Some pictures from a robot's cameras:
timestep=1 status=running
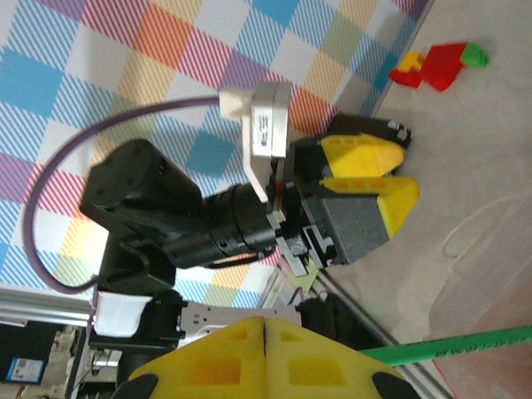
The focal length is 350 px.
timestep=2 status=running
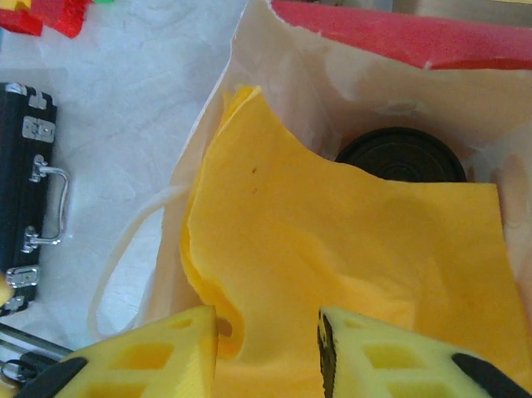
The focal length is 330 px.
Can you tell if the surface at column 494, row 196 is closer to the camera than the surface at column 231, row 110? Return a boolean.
false
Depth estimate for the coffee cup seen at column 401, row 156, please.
20.7 cm
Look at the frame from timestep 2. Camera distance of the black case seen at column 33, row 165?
42.3 cm
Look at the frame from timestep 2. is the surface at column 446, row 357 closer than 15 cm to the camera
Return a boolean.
true
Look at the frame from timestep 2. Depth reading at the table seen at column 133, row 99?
42.1 cm
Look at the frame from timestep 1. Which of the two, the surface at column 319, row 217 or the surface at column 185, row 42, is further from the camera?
the surface at column 185, row 42
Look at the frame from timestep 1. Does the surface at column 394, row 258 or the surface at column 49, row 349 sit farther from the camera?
the surface at column 49, row 349
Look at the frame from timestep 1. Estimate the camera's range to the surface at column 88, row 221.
70.6 cm
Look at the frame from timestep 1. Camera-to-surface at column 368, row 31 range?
80.2 cm
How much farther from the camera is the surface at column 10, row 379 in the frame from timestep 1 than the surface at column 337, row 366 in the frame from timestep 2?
68.2 cm
